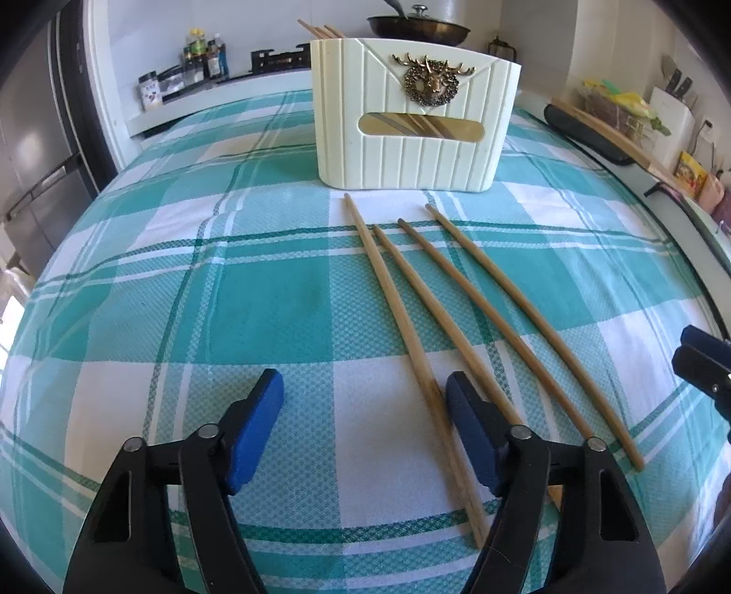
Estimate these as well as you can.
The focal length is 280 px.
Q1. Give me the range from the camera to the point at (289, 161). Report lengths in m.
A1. 0.255

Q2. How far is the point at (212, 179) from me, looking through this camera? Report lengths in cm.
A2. 24.0

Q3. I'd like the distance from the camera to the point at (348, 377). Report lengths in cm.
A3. 12.3

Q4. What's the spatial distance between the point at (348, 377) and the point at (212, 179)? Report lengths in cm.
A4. 24.7

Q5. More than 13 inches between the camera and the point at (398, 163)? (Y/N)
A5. N.

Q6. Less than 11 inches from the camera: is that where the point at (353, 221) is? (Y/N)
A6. Y.

